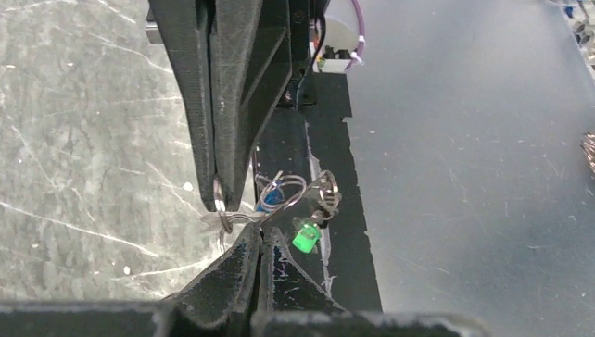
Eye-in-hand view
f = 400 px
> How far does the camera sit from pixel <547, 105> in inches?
Depth: 22.2 inches.
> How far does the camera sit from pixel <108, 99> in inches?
Depth: 18.3 inches.
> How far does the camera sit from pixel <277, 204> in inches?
Depth: 17.4 inches.
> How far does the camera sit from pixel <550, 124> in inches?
Depth: 21.7 inches.
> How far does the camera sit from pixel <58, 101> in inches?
Depth: 17.9 inches.
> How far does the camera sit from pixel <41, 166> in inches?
Depth: 16.5 inches.
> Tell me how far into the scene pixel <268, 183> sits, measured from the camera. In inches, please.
Estimated at 17.7 inches.
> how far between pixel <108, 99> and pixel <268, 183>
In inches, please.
Close to 8.4 inches.
